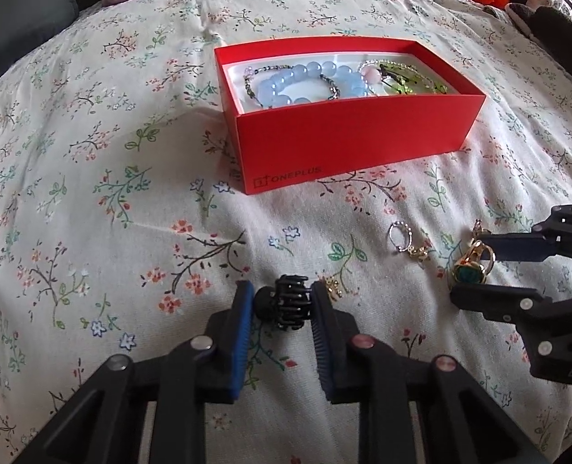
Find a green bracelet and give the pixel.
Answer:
(409, 83)

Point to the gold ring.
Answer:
(470, 268)

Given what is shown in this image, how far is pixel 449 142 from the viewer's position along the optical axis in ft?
0.592

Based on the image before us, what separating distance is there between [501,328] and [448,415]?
0.378 feet

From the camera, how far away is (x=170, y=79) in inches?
8.67

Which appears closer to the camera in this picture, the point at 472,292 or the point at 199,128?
the point at 472,292

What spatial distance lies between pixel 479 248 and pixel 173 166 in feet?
0.650

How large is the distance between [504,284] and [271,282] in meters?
0.150

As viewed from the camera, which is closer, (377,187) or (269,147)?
(269,147)

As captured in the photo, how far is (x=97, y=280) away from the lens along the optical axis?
5.09 inches

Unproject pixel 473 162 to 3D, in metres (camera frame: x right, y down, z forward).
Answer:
(0.153, -0.055, 0.185)

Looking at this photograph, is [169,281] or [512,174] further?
[512,174]

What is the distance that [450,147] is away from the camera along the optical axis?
0.610 feet

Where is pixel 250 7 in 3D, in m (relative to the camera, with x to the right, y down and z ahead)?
(-0.046, -0.302, 0.284)

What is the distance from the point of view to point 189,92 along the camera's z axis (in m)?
0.207

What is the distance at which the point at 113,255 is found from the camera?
0.450 ft

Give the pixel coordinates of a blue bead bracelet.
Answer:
(305, 80)

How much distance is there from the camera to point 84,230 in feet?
0.475

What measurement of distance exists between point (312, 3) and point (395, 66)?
0.780 ft

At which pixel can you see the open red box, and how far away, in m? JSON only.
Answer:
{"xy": [355, 148], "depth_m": 0.157}

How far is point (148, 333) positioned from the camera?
0.119m
